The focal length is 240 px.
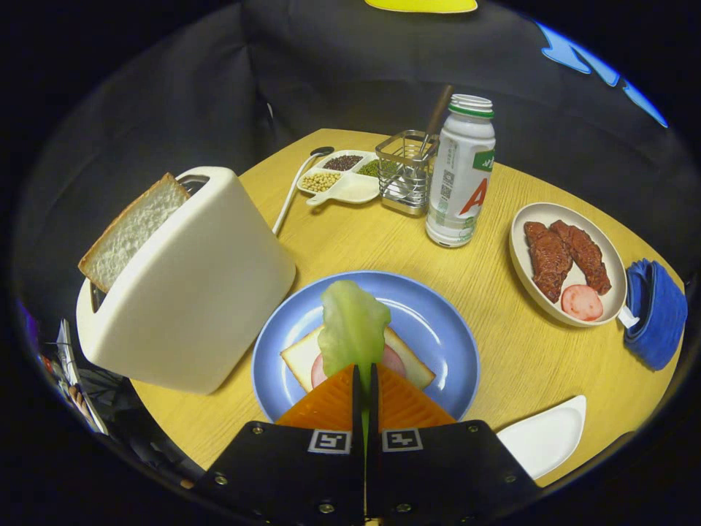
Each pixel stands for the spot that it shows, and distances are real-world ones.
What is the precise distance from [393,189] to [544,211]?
0.24 metres

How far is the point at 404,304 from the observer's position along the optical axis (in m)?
0.23

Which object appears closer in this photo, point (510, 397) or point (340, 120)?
point (510, 397)

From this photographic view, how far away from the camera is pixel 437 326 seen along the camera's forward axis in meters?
0.21

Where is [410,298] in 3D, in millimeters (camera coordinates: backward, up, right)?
(-225, -40, 58)

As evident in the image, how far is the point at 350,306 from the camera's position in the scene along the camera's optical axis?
0.16 m

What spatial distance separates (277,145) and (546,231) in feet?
2.93

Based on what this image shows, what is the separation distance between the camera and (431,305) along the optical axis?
212mm

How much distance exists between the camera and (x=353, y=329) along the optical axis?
0.15m

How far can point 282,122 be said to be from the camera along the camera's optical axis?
641mm

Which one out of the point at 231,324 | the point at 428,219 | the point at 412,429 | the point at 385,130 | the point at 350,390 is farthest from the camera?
the point at 385,130

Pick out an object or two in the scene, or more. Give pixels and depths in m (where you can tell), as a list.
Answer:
- round wooden table (478, 292): 0.234 m
- white bottle (459, 175): 0.188 m
- blue cloth (656, 311)
- empty white tray (548, 435)
- leafy greens (354, 329): 0.147 m
- white toaster (201, 285): 0.154 m

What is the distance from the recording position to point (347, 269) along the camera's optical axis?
282 mm

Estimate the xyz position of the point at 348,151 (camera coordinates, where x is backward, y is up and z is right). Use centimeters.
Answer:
(-43.2, 26.1, -0.8)

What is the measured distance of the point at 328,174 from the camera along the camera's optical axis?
0.39 meters

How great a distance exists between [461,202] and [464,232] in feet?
0.17

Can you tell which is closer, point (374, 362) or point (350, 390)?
point (350, 390)

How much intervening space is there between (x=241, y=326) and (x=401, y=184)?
27.7 cm
